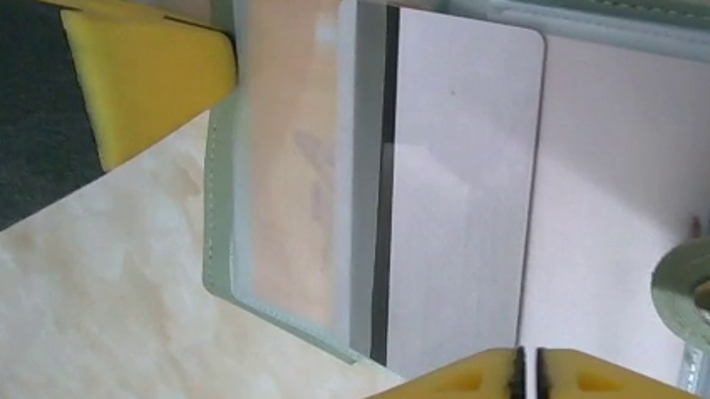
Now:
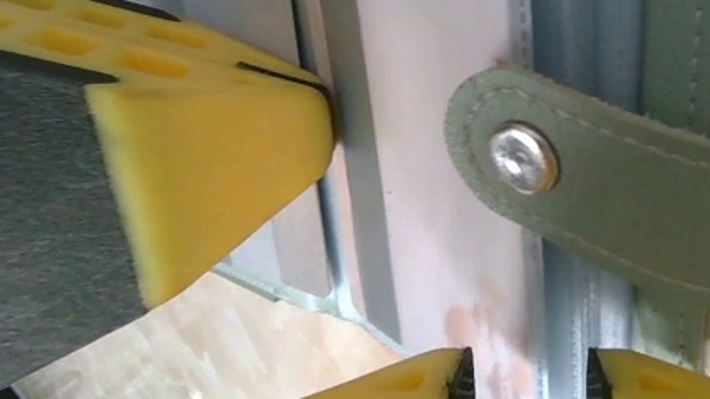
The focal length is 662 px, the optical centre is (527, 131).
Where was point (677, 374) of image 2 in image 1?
on the gripper
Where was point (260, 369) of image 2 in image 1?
out of view
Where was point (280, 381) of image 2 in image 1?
out of view
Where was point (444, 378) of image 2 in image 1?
on the gripper
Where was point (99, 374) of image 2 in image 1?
out of view
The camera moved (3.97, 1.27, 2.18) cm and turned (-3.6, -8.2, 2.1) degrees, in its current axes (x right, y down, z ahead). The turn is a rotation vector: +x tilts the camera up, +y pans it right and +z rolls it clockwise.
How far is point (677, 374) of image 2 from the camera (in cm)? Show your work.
In image 1: it moves with the camera, so can't triangulate
Depth ≈ 8.0 cm
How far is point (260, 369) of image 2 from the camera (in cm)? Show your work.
In image 1: out of view, so can't triangulate
Depth ≈ 19.4 cm
